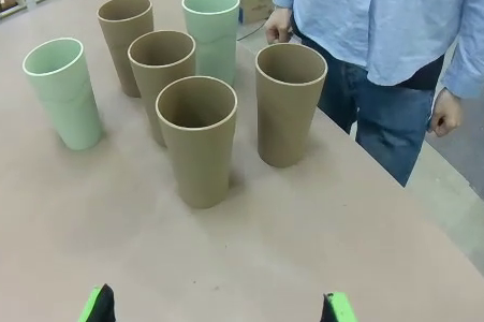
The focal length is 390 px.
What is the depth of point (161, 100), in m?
0.416
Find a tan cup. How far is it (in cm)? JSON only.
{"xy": [194, 106], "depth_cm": 45.4}
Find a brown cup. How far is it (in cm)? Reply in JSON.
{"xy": [290, 69], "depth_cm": 48.3}
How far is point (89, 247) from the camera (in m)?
0.482
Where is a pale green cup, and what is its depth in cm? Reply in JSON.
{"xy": [70, 110], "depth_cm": 51.9}
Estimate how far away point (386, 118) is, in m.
0.690
